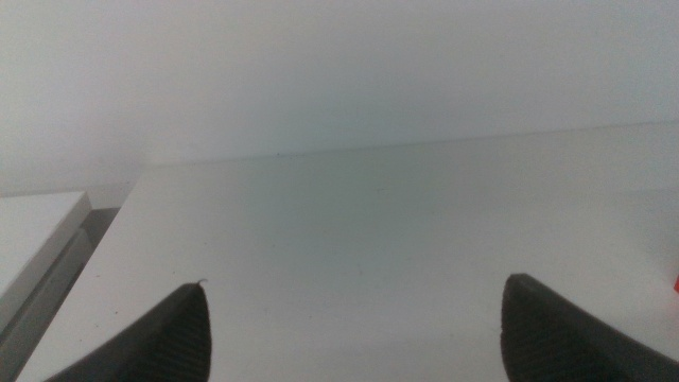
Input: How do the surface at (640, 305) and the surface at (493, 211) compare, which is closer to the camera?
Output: surface at (640, 305)
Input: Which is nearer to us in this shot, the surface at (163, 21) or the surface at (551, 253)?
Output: surface at (551, 253)
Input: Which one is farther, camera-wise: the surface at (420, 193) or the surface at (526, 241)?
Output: surface at (420, 193)
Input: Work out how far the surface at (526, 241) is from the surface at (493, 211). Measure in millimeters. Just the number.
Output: 56
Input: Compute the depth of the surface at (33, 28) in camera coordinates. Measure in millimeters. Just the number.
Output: 525
